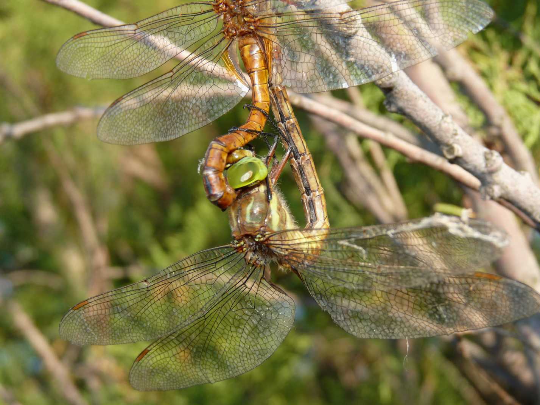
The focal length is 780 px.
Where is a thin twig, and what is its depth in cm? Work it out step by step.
Location: (384, 140)
Opposite edges: (289, 94), (478, 183)
Apparent span = sqrt((478 - 289)**2 + (183 - 94)**2) = 209 px
Actual span ~ 3.4 cm
Distance = focal length * actual span / apparent span = 780 * 3.4 / 209 = 12.7 cm
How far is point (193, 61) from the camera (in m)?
0.125
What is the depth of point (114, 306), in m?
0.125
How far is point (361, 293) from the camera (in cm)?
11.5
